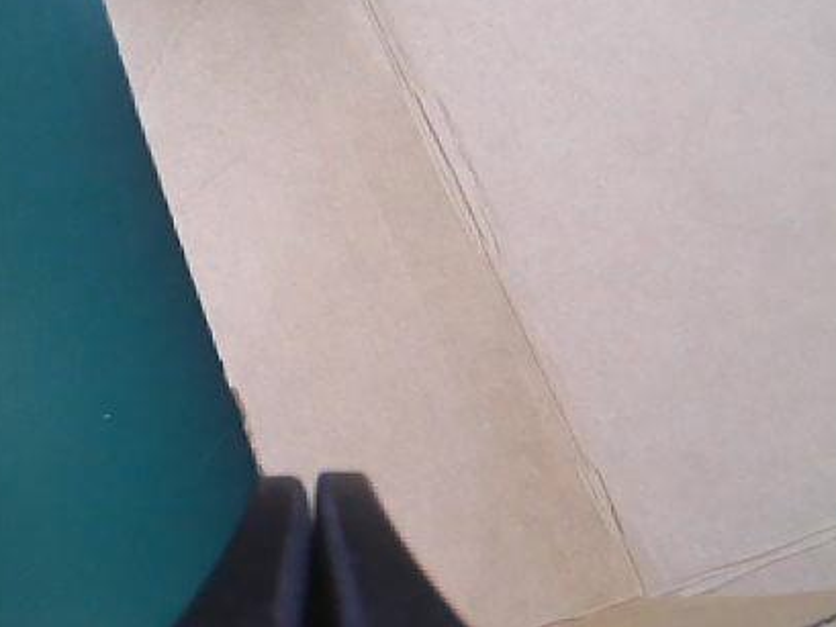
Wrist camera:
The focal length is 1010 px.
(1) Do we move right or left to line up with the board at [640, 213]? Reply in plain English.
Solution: Right for the board at [640, 213].
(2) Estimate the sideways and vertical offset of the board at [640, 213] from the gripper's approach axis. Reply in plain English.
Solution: You'd move 109 mm to the right and 23 mm down.
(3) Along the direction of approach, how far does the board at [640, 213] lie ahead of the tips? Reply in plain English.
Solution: Approximately 213 mm.
